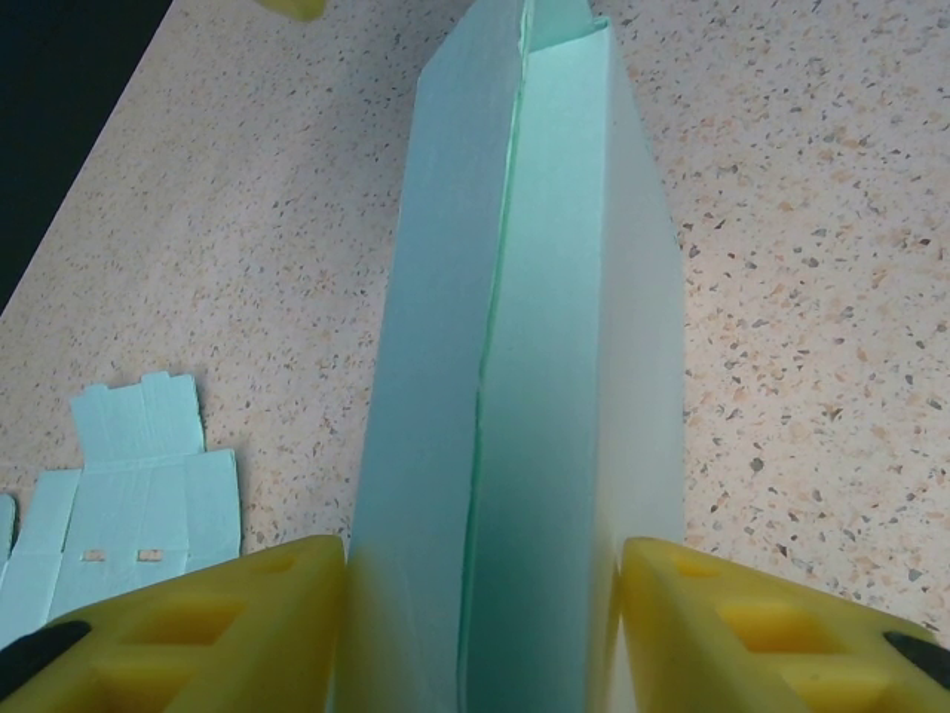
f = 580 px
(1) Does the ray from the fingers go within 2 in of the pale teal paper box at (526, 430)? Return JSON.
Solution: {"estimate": true}
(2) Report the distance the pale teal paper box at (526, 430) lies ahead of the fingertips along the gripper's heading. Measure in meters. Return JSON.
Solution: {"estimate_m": 0.006}
